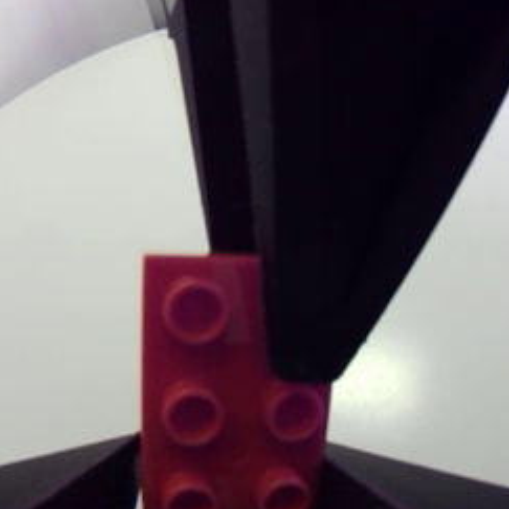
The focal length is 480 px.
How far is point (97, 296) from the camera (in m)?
0.337
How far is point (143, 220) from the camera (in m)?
0.380
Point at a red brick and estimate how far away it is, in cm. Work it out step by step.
Location: (231, 430)
Edges: (141, 424), (326, 426)
Size in the image = sqrt((326 - 141)^2 + (426 - 424)^2) = 185 px
Real size ≈ 3.0 cm
Distance from the camera = focal length * real size / size in the image = 480 * 3.0 / 185 = 7.8 cm
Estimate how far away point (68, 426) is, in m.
0.275
